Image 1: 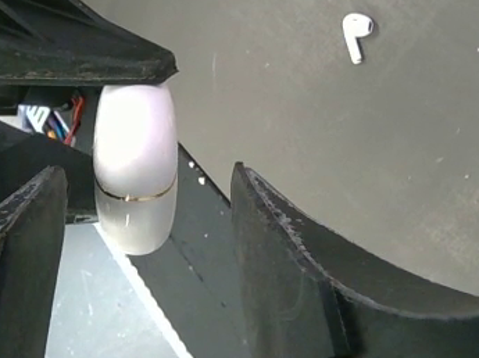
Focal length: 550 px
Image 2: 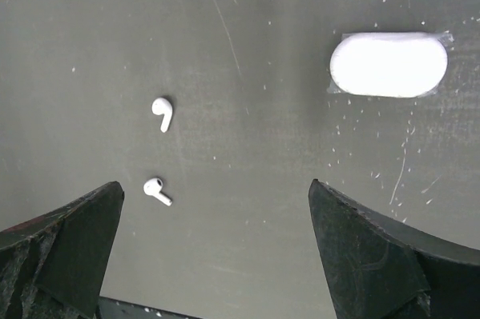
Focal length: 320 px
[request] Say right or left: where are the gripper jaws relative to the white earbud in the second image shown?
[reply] Right
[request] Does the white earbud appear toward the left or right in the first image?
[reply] Right
